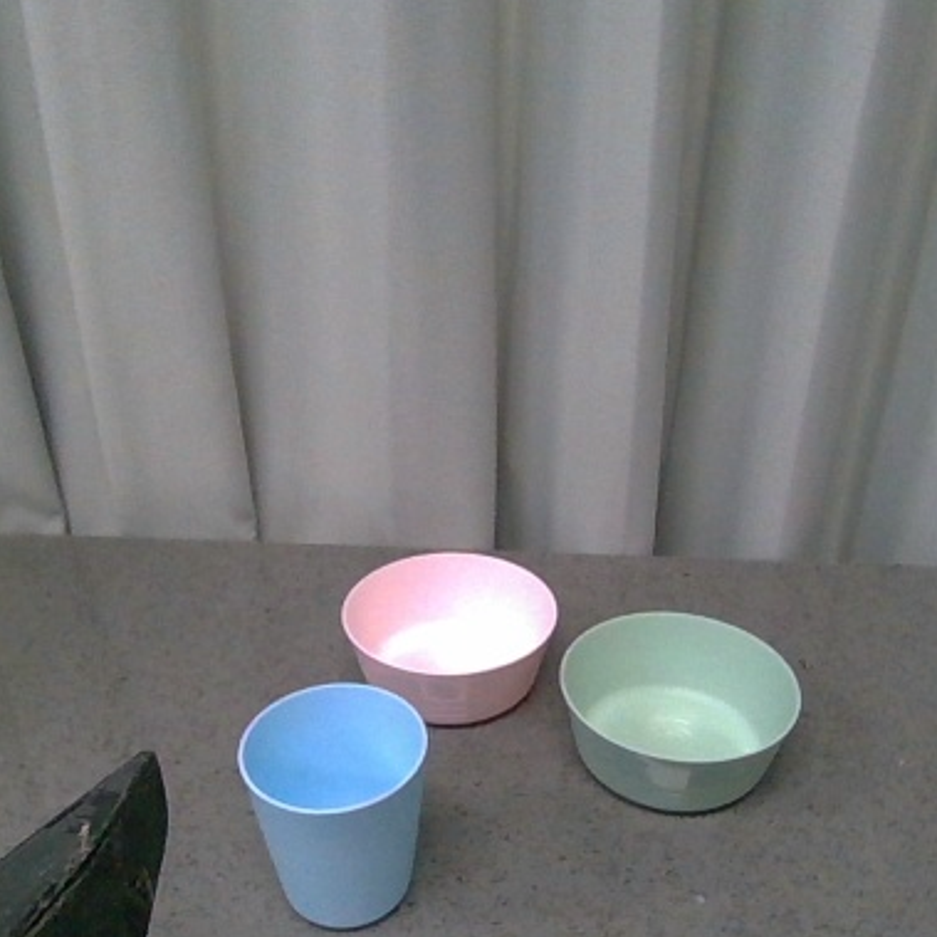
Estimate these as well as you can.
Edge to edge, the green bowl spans 12.1 cm.
